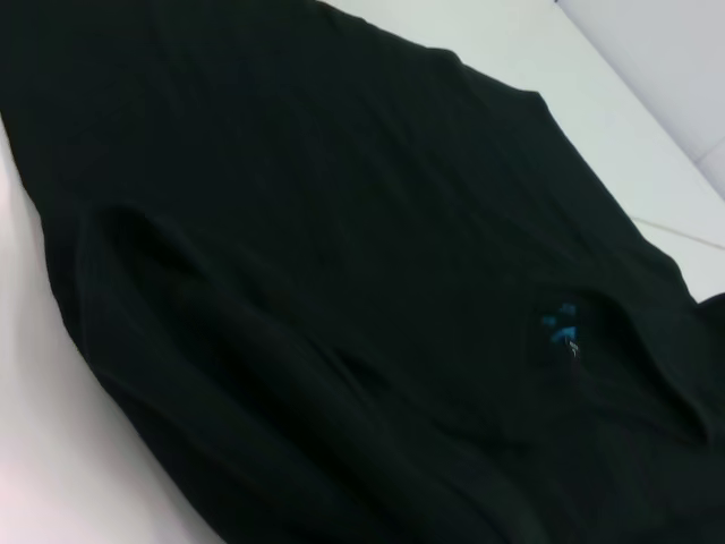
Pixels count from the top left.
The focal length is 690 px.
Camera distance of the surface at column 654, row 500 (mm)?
332 mm or so.

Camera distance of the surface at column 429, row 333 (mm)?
319 mm or so.

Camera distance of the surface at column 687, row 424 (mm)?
405 mm or so.

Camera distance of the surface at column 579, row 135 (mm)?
697 mm or so.

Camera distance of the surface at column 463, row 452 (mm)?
276 mm or so.

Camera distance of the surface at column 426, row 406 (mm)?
282 mm or so.

